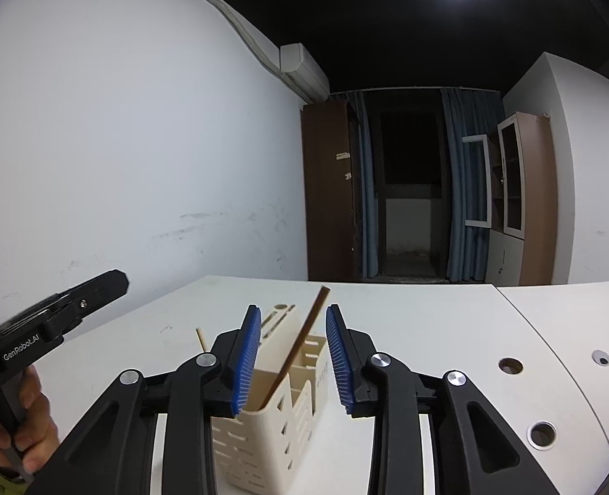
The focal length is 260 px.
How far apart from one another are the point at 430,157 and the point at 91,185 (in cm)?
325.9

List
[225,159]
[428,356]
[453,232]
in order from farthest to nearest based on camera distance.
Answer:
[453,232] > [225,159] > [428,356]

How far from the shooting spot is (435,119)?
253.9 cm

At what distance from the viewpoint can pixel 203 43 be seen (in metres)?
0.994

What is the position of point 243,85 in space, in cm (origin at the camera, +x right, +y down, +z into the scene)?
(-37.2, -101.6, 136.9)

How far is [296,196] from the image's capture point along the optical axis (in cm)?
215.6

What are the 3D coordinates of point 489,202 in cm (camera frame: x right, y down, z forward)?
(190.5, -46.2, 215.2)

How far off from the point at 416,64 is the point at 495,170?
137.0 cm

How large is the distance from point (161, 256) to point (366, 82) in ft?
9.564

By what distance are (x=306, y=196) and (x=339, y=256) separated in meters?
0.620

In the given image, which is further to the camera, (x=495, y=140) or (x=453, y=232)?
(x=453, y=232)

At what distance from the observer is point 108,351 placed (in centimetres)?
44.3

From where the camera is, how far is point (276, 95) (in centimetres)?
179.1

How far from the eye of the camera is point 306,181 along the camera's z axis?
2308 mm

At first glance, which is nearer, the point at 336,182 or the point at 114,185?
the point at 114,185

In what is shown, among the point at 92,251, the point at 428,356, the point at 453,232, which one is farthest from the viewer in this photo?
the point at 453,232

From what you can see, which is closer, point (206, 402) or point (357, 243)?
point (206, 402)

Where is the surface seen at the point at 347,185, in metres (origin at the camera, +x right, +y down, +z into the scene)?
(0.367, -0.533, 2.178)

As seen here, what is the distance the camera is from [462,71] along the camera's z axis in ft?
6.404

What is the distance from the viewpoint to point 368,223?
9.750 ft

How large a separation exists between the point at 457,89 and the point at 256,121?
246.0cm

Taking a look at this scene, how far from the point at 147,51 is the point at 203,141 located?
1.777ft

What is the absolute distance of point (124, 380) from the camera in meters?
0.060
